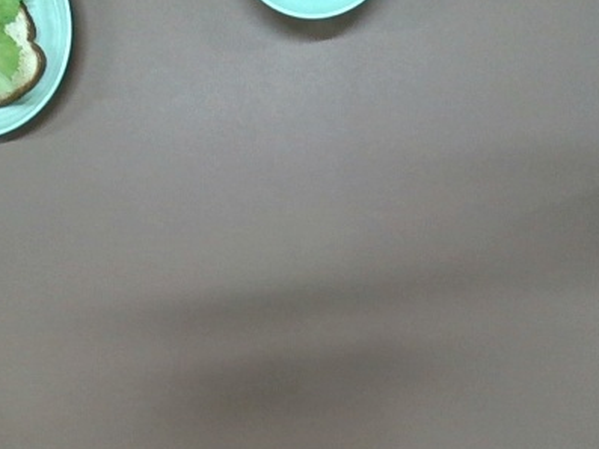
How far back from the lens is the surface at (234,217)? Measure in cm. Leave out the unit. 55.0
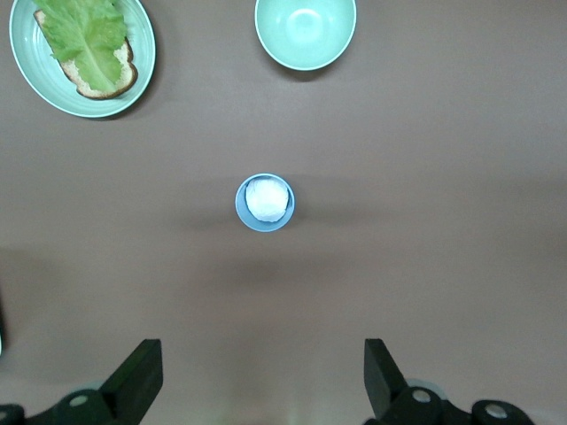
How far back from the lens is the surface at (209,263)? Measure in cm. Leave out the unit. 57.8
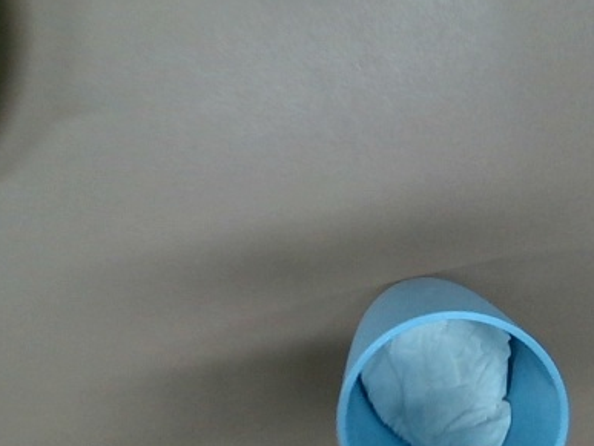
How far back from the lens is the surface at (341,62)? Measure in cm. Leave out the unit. 28.2
